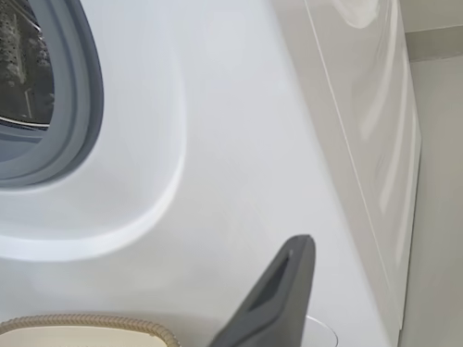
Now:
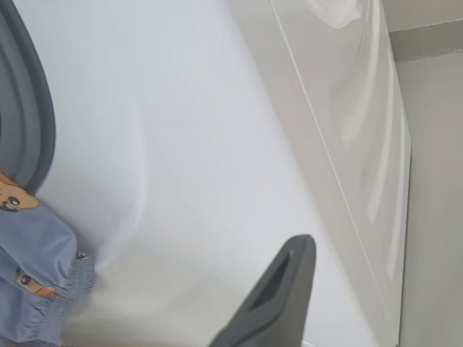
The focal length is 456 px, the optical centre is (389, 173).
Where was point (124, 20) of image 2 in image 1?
[179, 17]
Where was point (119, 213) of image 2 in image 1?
[155, 190]
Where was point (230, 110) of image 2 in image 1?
[266, 100]
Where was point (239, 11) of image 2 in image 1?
[280, 13]
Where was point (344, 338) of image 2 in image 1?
[353, 317]
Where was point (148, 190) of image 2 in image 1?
[185, 169]
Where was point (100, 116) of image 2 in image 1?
[146, 100]
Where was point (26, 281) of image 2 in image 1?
moved
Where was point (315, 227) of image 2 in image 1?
[334, 210]
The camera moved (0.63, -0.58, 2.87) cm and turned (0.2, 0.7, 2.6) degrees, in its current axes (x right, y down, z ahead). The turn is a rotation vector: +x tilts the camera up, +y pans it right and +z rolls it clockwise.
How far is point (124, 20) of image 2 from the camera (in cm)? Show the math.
In image 1: (179, 17)
Lens distortion: small
With the camera's turn undone = (179, 17) rotated by (-0.2, -0.7, -2.6) degrees = (166, 28)
Disparity in x = 166 - 124 = 42 px
Pixels from centre = 166 - 389 = -223 px
Depth = (focal length × move right - pixels from centre × move ahead) / disparity = (456 × 0.63 - (-223) × 2.87) / 42 = (287.28 - (-640.01)) / 42 = 927.29 / 42 = 22.1 cm
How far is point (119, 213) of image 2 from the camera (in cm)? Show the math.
In image 1: (155, 190)
Lens distortion: small
With the camera's turn undone = (155, 190) rotated by (-0.2, -0.7, -2.6) degrees = (149, 203)
Disparity in x = 149 - 119 = 30 px
Pixels from centre = 149 - 389 = -240 px
Depth = (focal length × move right - pixels from centre × move ahead) / disparity = (456 × 0.63 - (-240) × 2.87) / 30 = (287.28 - (-688.8)) / 30 = 976.08 / 30 = 32.5 cm
